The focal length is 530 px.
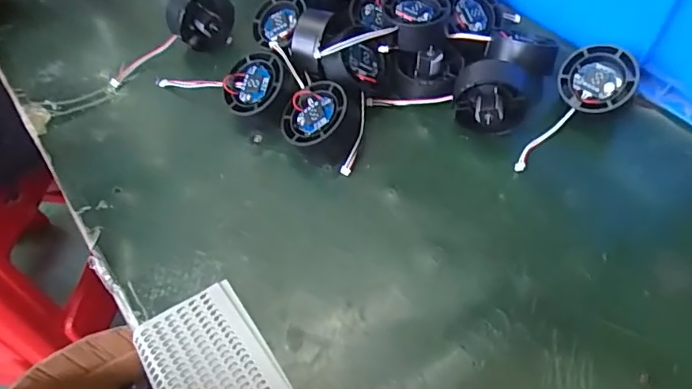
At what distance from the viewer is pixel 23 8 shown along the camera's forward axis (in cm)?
51.8

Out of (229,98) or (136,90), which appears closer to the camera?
(229,98)

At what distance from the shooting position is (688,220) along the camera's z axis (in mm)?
351

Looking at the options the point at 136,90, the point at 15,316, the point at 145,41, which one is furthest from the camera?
the point at 15,316

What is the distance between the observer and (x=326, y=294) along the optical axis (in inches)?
12.79

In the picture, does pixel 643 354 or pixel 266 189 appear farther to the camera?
pixel 266 189

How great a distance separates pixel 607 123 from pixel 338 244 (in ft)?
0.743

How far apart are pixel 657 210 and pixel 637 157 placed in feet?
0.151

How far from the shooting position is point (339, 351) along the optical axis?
30.3 cm

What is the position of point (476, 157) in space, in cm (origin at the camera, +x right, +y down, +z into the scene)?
(9.7, -2.7, 38.9)

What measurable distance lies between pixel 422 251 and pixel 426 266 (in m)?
0.012

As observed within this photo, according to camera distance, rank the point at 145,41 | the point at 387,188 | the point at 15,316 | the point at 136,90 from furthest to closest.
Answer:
the point at 15,316 → the point at 145,41 → the point at 136,90 → the point at 387,188

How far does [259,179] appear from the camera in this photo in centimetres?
38.6

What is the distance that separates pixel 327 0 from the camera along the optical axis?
45.4 centimetres

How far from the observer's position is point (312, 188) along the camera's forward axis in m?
0.379

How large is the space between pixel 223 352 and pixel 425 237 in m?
0.146

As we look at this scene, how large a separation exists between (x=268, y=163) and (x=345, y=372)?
0.168 metres

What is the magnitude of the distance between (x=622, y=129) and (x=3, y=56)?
1.741 ft

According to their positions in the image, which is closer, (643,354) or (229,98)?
(643,354)

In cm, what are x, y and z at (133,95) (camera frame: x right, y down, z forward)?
(-18.6, -8.6, 45.9)

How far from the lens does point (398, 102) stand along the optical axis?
421mm

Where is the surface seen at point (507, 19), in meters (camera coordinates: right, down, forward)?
(0.144, -0.156, 0.468)

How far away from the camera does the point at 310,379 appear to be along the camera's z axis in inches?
11.59
